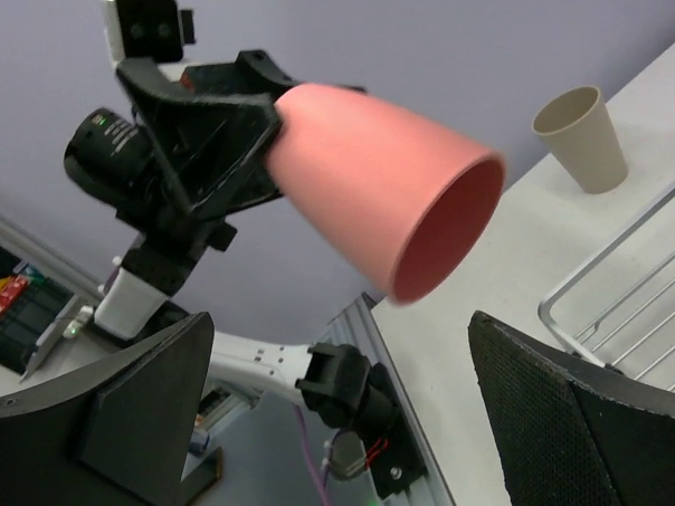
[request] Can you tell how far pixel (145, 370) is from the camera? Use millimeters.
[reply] 99 mm.
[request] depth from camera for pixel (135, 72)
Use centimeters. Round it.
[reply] Somewhere near 24 cm.
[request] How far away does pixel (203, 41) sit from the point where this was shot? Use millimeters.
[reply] 633 mm.
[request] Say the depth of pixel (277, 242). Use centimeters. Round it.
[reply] Roughly 78 cm.
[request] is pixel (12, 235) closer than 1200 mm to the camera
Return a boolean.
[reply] True
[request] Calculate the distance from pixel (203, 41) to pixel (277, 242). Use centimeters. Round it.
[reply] About 33 cm apart.
